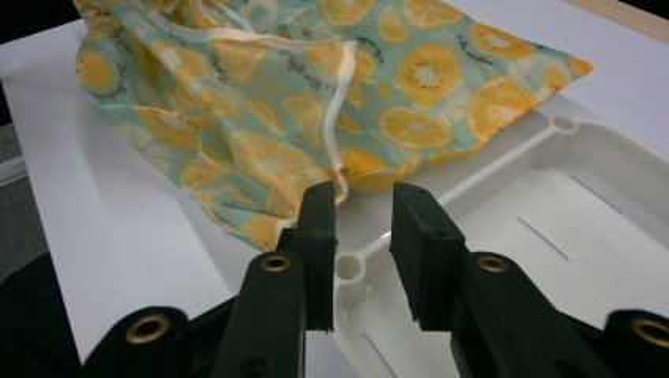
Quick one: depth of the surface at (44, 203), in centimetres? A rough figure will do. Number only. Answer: 23
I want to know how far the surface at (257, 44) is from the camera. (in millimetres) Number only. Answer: 183
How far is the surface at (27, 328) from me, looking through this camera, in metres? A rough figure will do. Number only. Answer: 0.27
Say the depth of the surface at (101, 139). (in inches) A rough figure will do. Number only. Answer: 10
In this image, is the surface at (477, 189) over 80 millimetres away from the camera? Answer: yes
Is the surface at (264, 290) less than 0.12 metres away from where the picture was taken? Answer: yes
